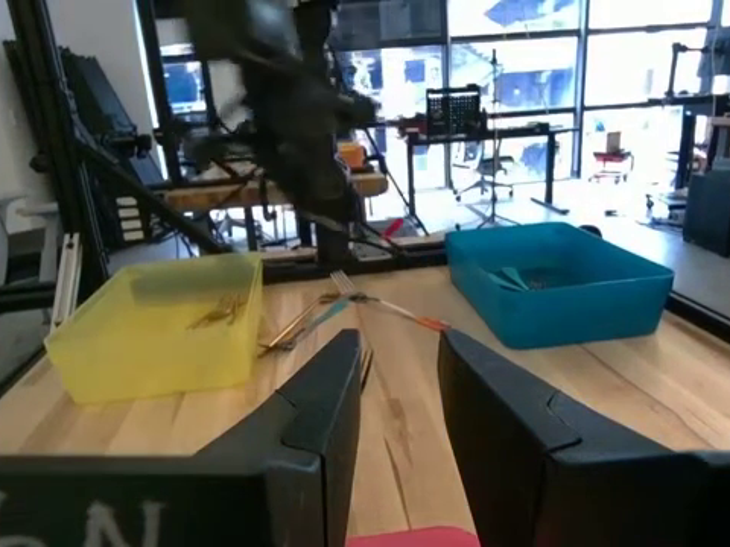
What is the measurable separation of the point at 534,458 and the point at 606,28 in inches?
173.37

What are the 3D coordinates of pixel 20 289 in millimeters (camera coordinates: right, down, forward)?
(-549, 26, 780)

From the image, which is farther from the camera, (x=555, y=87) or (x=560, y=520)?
(x=555, y=87)

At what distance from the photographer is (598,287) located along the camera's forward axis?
48.3cm

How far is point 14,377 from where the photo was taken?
1.689 feet

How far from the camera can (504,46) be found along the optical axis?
3771 millimetres

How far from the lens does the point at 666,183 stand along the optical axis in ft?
12.51

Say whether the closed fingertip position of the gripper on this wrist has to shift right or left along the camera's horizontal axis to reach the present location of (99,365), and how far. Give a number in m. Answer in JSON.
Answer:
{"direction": "left", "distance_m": 0.253}

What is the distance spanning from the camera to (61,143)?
2.235ft

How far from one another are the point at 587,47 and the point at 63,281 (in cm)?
406.8

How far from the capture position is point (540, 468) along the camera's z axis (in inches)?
2.49

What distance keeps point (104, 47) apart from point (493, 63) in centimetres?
275.9

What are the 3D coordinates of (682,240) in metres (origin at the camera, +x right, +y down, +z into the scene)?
(2.171, -0.223, 3.345)

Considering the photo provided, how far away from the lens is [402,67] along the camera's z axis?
3796mm

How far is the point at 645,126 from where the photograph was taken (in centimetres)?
375.5

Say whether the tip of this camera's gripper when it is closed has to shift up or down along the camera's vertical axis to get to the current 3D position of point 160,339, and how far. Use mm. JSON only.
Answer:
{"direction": "down", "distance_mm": 42}

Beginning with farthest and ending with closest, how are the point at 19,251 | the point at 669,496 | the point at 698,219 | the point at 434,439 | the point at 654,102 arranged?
the point at 654,102, the point at 698,219, the point at 19,251, the point at 434,439, the point at 669,496

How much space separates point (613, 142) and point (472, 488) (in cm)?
435.4

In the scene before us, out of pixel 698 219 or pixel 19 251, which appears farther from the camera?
pixel 698 219

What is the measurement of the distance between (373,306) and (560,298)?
0.789 feet

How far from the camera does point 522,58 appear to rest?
3.79 m

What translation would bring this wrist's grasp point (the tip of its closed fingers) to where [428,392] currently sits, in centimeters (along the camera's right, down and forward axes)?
(4.6, 8.9, 33.3)

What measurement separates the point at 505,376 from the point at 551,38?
4.30 m

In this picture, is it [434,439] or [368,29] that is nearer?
[434,439]

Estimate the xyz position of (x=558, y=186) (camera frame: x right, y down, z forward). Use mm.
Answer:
(1571, -708, 3983)

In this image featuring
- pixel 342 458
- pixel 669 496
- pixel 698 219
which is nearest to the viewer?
pixel 669 496

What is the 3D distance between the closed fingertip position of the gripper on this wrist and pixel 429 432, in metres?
0.30
